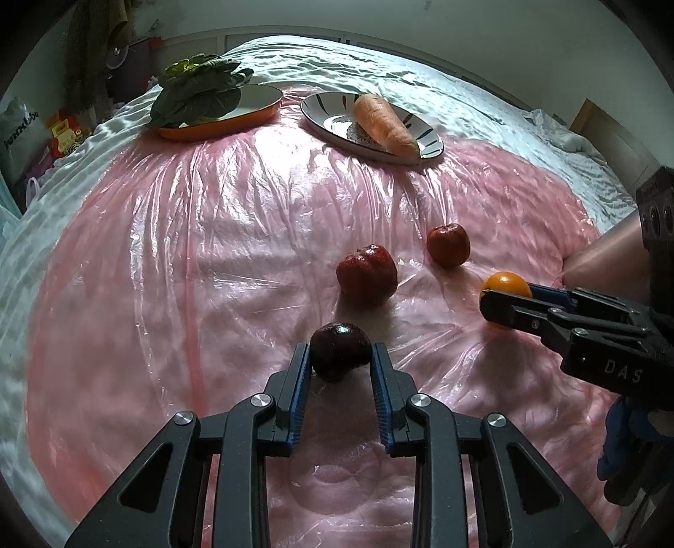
Question: Sweeping a vertical line from the image's left edge toward its right, would it reach the red fruit located at (368, 272) before the orange fruit located at (506, 282)?
Answer: yes

Question: A gripper sweeps horizontally across the image from the right edge to the left edge. Which does it pass first, the red fruit located at (368, 272) or the orange fruit located at (506, 282)?
Answer: the orange fruit

Question: If the image centre were the origin and the x-axis pointed right, would the pink plastic bag located at (188, 276)'s x value be positive or negative?
Answer: negative

Question: Pushing the pink plastic bag located at (188, 276) from its right side in the image, would it travel toward the middle or the edge of the photo?
Answer: the edge

